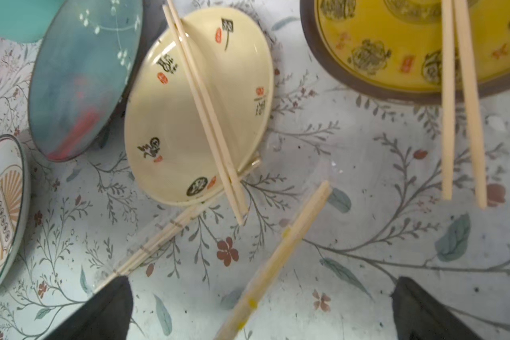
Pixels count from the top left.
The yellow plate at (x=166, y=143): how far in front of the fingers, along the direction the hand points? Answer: The along-axis distance from the fingertips to the yellow plate at (x=166, y=143) works out to 147 millimetres.
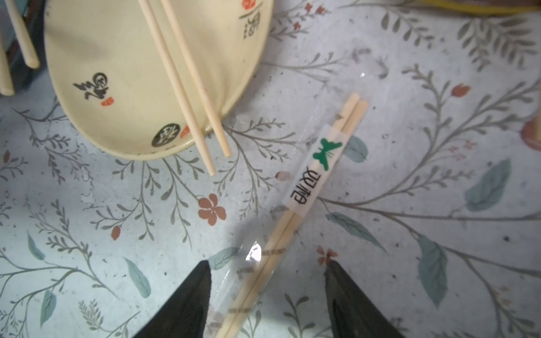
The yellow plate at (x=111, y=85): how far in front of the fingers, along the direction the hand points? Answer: The along-axis distance from the fingertips to the yellow plate at (x=111, y=85) works out to 72 millimetres.
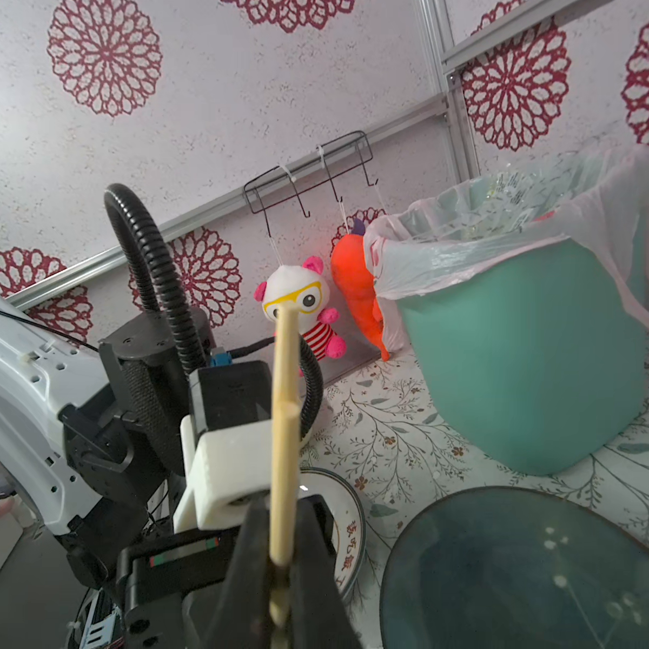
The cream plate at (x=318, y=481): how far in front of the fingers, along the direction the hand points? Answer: The along-axis distance from the fingertips to the cream plate at (x=318, y=481) works out to 277 millimetres.
